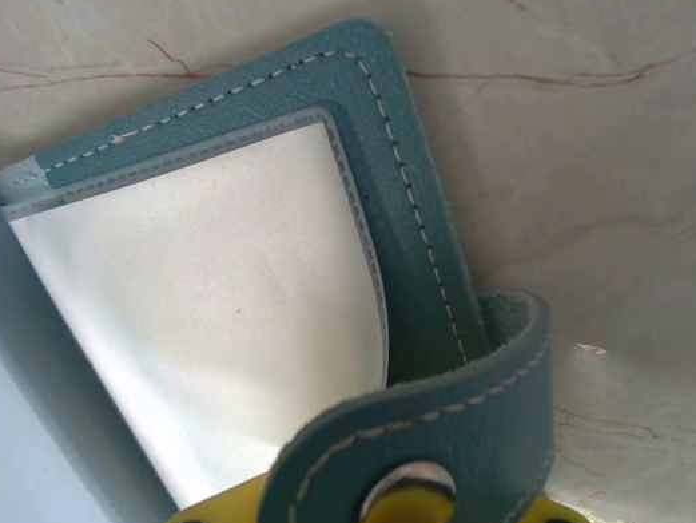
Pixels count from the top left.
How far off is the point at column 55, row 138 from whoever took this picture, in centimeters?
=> 8.9
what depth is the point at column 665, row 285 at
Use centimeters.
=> 7.1
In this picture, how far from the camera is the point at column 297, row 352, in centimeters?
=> 8.6
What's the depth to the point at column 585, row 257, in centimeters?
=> 7.2
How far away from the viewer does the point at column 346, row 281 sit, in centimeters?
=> 7.6
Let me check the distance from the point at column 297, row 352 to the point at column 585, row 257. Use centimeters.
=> 4.6
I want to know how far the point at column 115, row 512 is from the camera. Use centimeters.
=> 10.5
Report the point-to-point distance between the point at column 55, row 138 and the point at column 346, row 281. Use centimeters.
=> 5.6
